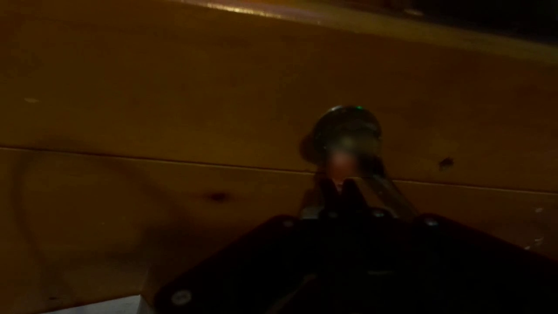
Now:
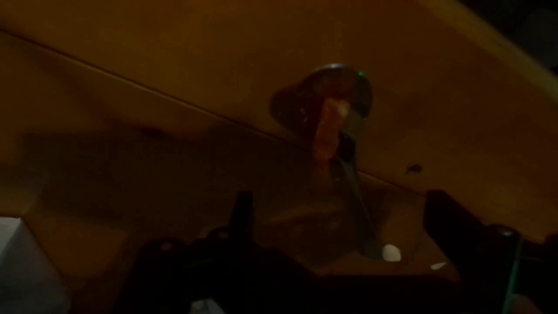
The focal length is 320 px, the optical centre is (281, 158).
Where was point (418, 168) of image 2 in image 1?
[449, 161]
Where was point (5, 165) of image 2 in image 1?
[124, 253]
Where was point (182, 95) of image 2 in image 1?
[232, 163]
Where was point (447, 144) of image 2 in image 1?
[466, 133]
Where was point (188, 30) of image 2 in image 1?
[224, 116]
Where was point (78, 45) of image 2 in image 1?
[155, 151]
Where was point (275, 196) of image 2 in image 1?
hidden
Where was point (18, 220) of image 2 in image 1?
[139, 297]
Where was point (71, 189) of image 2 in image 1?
[171, 260]
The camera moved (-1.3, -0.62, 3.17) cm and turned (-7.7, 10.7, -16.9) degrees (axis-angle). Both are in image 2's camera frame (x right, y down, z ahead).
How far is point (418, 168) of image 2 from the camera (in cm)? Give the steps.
In image 1: (449, 161)
Lens distortion: small
With the camera's turn undone = (449, 161) rotated by (7.7, -10.7, 16.9) degrees = (378, 157)
Disparity in x = 378 - 418 = -40 px
Pixels from centre = 378 - 281 = 97 px
Depth = (focal length * move right - pixels from centre * move ahead) / disparity = (320 * (-1.3) - 97 * 3.17) / (-40) = (-416 - 307.49) / (-40) = -723.49 / (-40) = 18.1 cm
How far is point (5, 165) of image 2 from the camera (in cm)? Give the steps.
In image 1: (124, 253)
Lens distortion: small
With the camera's turn undone = (124, 253) rotated by (7.7, -10.7, 16.9) degrees = (29, 154)
Disparity in x = 29 - 5 = 24 px
Pixels from centre = 29 - 281 = -252 px
Depth = (focal length * move right - pixels from centre * move ahead) / disparity = (320 * (-1.3) - (-252) * 3.17) / 24 = (-416 - (-798.84)) / 24 = 382.84 / 24 = 16.0 cm
